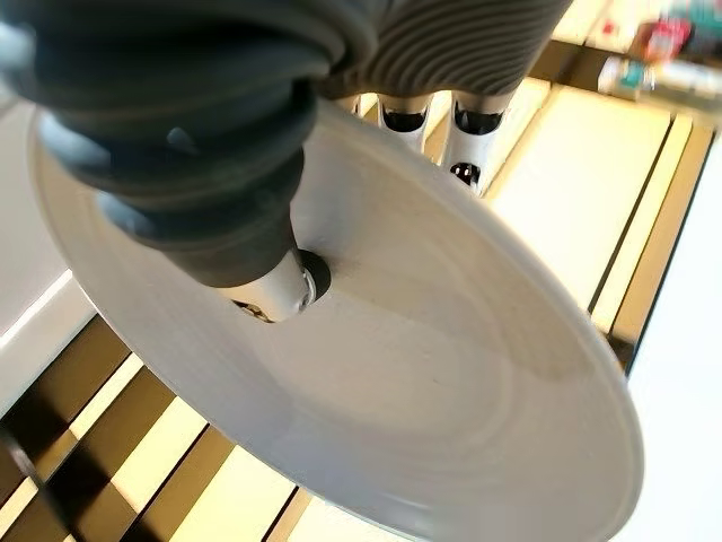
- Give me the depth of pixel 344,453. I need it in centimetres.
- The camera's distance to pixel 344,453 comes out to 20 centimeters.
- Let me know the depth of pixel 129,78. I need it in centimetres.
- The camera's distance to pixel 129,78 comes out to 5 centimeters.
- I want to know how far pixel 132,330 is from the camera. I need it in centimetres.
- Pixel 132,330 is at a depth of 19 centimeters.
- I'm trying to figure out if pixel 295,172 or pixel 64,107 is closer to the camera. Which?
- Of the two, pixel 295,172 and pixel 64,107, the one nearest the camera is pixel 64,107.
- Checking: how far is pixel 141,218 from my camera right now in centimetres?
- Pixel 141,218 lies at roughly 6 centimeters from the camera.
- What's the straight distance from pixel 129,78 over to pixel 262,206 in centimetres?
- Straight-line distance, pixel 129,78 to pixel 262,206: 3 centimeters.
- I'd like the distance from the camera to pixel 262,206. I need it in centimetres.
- Seen from the camera, pixel 262,206 lies at a depth of 7 centimeters.
